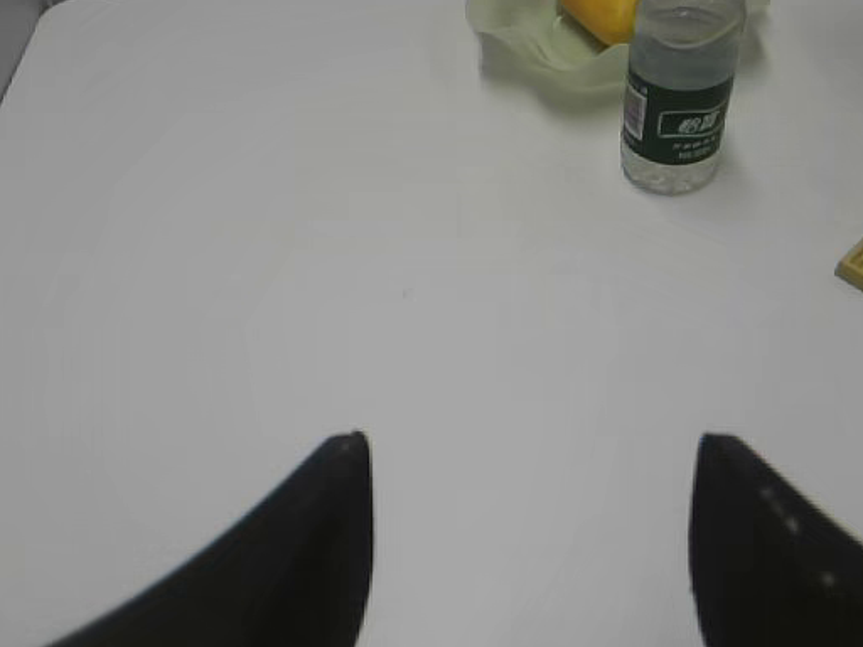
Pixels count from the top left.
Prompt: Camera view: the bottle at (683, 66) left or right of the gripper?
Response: right

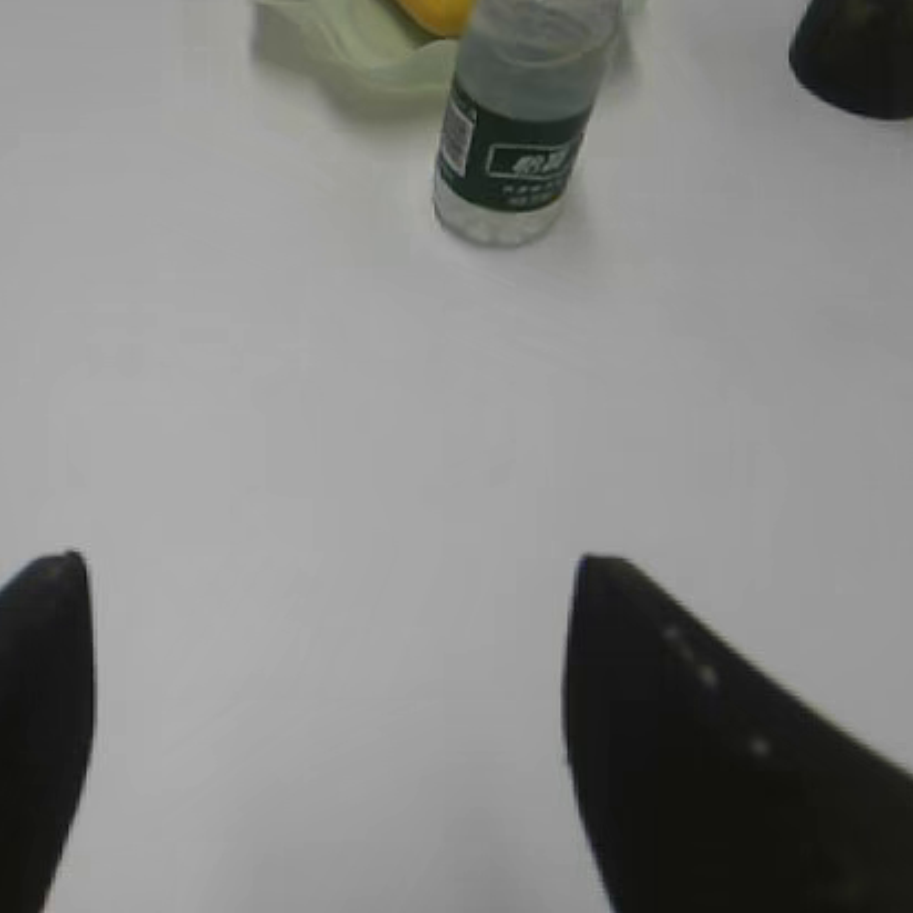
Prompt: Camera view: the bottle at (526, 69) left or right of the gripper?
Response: right

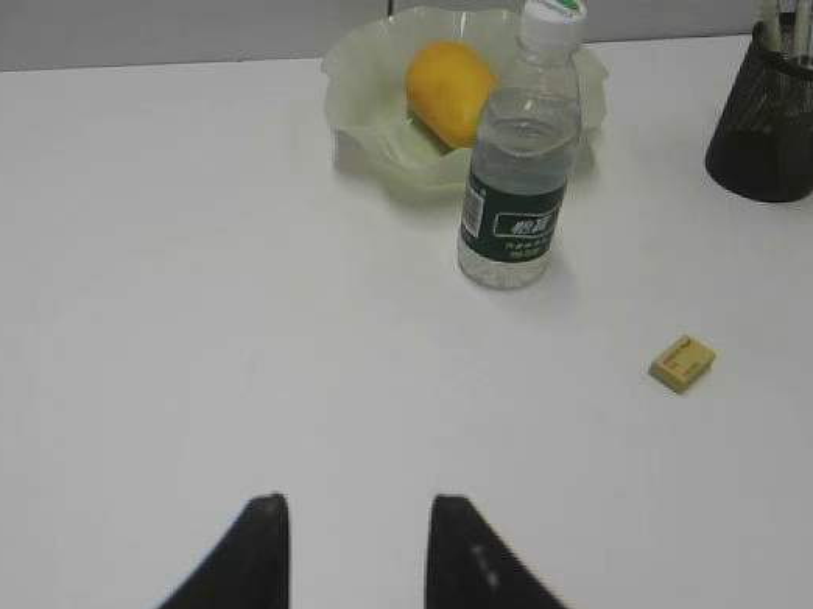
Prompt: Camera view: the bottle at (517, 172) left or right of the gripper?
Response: right

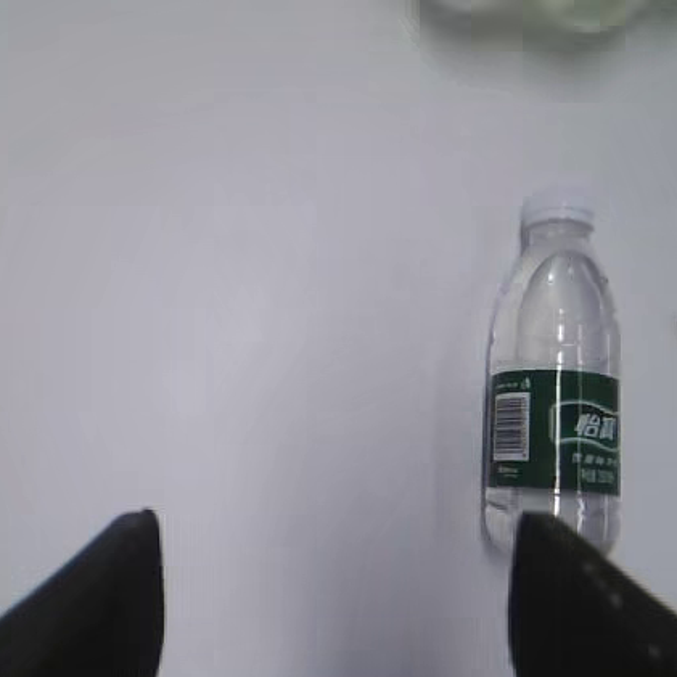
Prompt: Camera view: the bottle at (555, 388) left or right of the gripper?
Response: right

